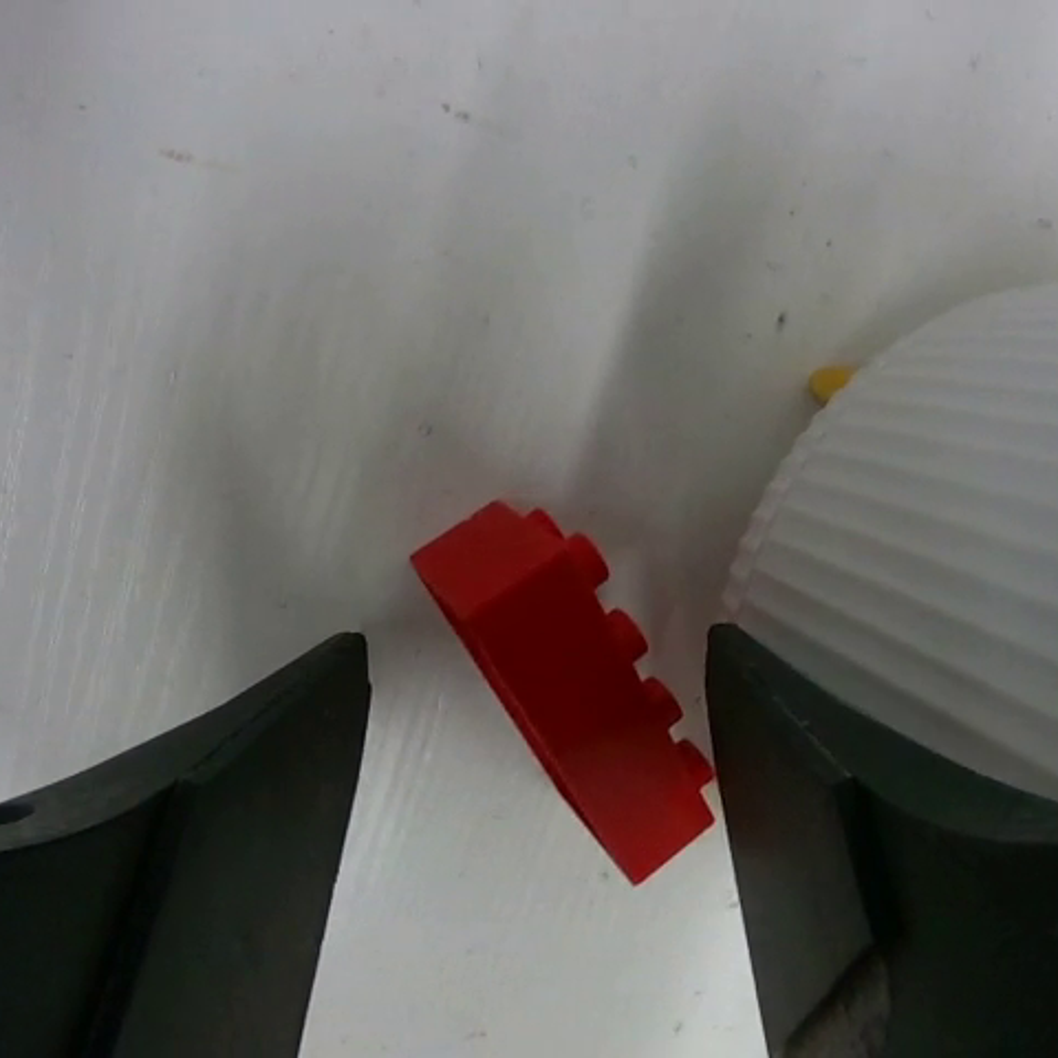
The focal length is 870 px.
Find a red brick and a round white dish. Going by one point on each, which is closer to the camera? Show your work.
Red brick: pixel (565, 686), depth ≈ 13.6 cm
Round white dish: pixel (1028, 596), depth ≈ 10.2 cm
Comparison: 10.2 < 13.6
Answer: round white dish
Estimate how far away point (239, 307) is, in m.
0.13
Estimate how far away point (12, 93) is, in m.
0.11
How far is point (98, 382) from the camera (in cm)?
12.4
